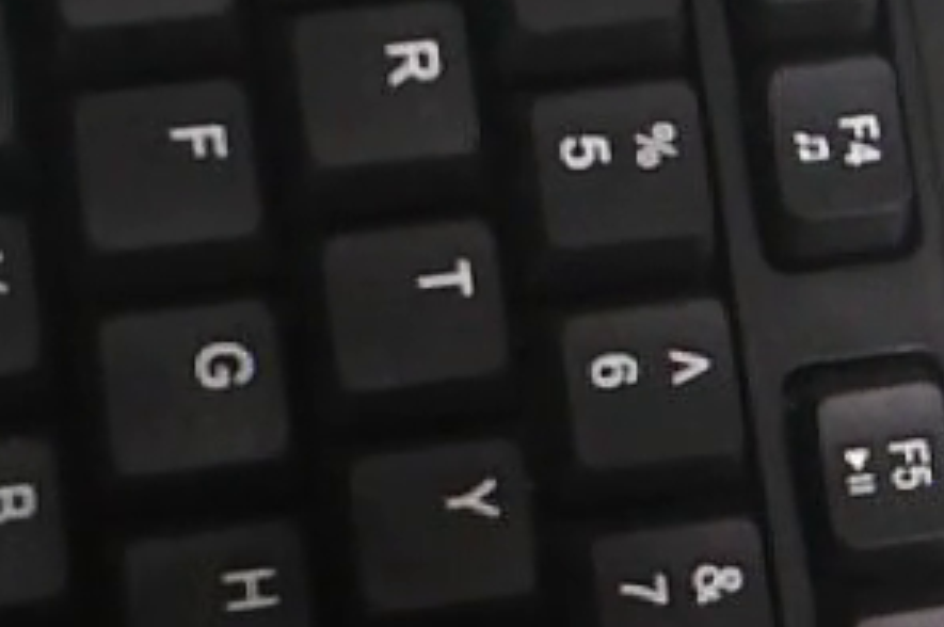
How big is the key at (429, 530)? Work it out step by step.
Real span ≈ 1.4 cm
Opposite edges: (356, 537), (531, 521)
Apparent span = sqrt((531 - 356)^2 + (537 - 521)^2) = 176 px
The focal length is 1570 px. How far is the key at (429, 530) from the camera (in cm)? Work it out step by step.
Distance = focal length * real span / apparent span = 1570 * 1.4 / 176 = 12.5 cm
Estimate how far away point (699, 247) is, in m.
0.133
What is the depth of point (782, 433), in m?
0.132
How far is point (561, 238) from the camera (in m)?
0.131
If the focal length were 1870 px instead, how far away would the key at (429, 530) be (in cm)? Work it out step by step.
Distance = focal length * real span / apparent span = 1870 * 1.4 / 176 = 14.9 cm
